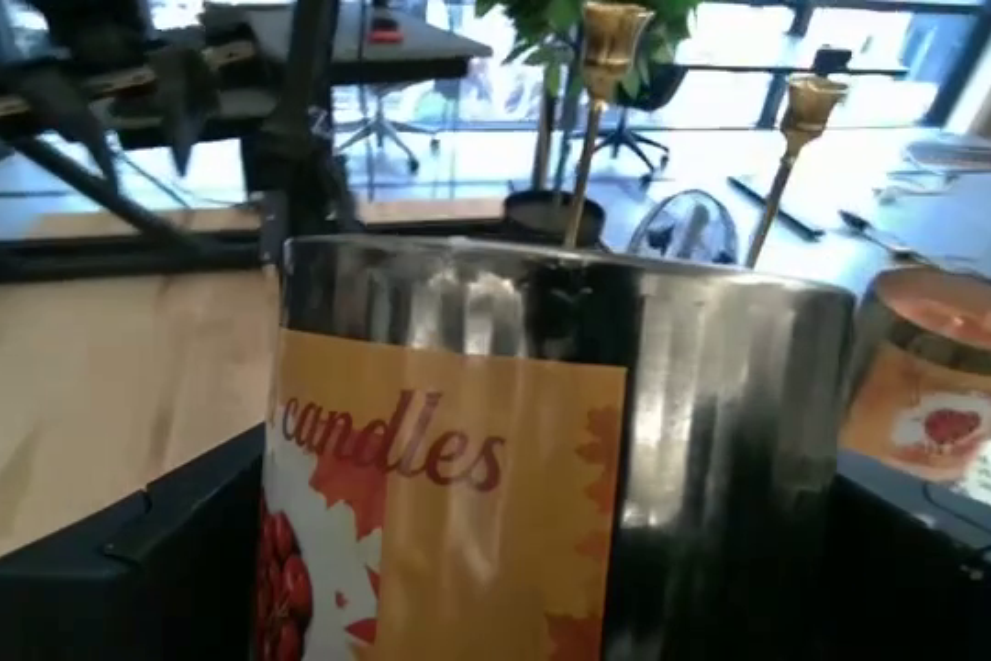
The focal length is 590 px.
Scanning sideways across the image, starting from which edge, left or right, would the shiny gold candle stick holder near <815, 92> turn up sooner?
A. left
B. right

B.

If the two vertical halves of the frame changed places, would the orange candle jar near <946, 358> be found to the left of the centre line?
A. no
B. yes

B.

